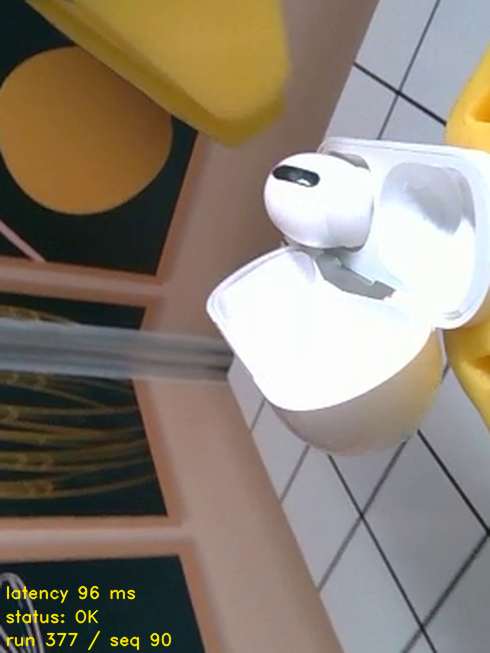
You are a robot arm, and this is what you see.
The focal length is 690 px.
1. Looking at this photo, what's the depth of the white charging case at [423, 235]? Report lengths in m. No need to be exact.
0.09
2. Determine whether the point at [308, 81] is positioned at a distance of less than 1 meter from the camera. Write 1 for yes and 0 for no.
1
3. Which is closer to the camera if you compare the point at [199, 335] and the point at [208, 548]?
point at [208, 548]
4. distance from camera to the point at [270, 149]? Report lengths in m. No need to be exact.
0.75
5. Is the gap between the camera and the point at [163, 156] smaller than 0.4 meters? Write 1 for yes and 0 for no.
0
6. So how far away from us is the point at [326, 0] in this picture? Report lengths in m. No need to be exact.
0.67
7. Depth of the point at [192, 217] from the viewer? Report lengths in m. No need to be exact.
0.77
